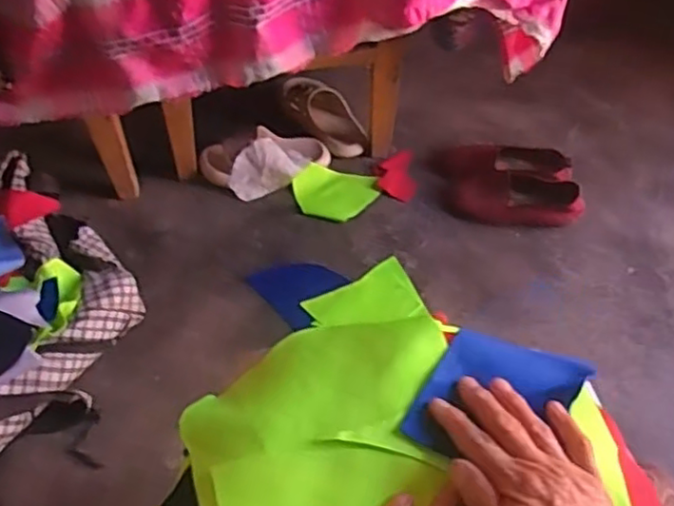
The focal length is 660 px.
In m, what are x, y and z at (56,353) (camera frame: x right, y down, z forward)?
(-0.385, 0.138, 0.911)

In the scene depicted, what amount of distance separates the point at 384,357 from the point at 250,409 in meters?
0.10

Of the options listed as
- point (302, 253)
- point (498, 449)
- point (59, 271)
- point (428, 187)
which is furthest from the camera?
point (428, 187)

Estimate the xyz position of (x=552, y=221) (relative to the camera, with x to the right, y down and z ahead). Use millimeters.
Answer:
(381, -56, 1167)

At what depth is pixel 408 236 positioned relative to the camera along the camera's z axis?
1.15 meters

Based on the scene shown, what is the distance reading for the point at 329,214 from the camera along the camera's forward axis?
3.825 ft

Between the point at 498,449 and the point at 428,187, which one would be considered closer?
the point at 498,449

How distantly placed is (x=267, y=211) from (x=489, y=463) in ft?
2.64

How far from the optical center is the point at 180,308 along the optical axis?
103.4 cm

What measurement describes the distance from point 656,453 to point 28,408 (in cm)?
87.1

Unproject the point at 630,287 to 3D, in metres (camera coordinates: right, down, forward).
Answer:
(0.494, 0.058, 1.111)

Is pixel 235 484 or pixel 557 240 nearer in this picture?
pixel 235 484

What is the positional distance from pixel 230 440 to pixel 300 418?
5.0cm

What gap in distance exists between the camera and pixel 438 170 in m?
1.23

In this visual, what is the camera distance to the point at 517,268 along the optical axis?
1133 mm

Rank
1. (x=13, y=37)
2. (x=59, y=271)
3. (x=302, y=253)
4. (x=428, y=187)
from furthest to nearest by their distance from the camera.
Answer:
(x=428, y=187) > (x=302, y=253) > (x=59, y=271) > (x=13, y=37)

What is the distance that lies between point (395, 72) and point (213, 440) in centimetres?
80.1

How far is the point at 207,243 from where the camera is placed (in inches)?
43.48

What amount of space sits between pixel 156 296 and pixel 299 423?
63.8 cm

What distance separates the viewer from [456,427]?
0.43 m

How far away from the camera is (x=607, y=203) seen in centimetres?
122.4

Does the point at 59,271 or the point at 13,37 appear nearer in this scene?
the point at 13,37

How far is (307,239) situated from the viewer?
1.12 metres
